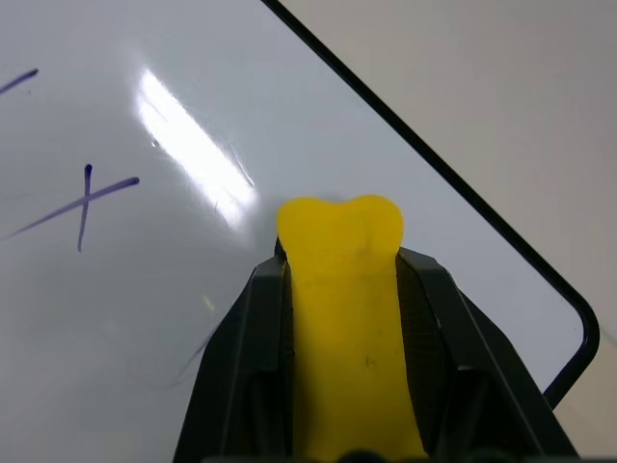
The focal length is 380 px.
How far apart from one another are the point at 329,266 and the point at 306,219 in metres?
0.014

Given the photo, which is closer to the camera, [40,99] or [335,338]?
[335,338]

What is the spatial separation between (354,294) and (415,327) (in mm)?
18

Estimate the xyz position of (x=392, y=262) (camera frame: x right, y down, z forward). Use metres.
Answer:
(0.022, 0.008, 0.095)

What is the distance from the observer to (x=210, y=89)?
0.135 metres

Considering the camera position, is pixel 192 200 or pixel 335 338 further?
pixel 192 200

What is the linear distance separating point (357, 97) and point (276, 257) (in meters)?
0.073

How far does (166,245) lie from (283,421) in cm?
7.5

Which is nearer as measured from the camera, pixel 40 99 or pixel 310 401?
pixel 310 401

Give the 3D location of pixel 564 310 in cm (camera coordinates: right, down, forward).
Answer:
(8.2, 2.5, 11.8)

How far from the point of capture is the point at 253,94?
5.32 inches

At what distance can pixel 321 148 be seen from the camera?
0.434 feet

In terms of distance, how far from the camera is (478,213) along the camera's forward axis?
12.6cm

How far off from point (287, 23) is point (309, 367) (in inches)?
4.91

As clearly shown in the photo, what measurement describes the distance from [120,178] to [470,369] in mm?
117

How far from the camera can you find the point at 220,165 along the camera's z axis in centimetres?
13.1

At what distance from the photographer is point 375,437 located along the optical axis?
0.078 m

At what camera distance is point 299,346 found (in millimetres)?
85

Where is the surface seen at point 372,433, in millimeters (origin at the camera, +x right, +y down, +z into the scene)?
(14, 42, 78)

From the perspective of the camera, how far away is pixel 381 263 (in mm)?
95

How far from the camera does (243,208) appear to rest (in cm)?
12.7
